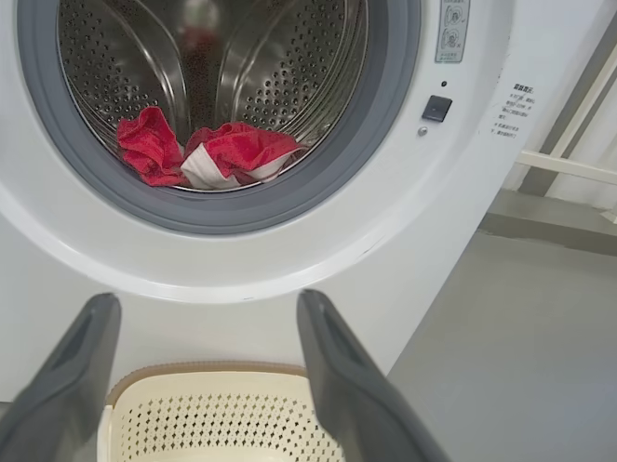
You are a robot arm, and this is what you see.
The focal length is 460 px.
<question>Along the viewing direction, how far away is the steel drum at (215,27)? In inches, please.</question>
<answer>26.1</answer>
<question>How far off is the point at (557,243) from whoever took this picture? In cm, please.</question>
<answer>145.5</answer>
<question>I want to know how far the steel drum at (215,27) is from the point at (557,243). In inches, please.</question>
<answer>46.9</answer>
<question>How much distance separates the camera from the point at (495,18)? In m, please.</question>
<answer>0.399</answer>
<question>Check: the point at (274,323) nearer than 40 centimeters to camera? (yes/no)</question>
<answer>no</answer>
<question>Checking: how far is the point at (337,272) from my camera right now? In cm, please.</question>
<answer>49.6</answer>
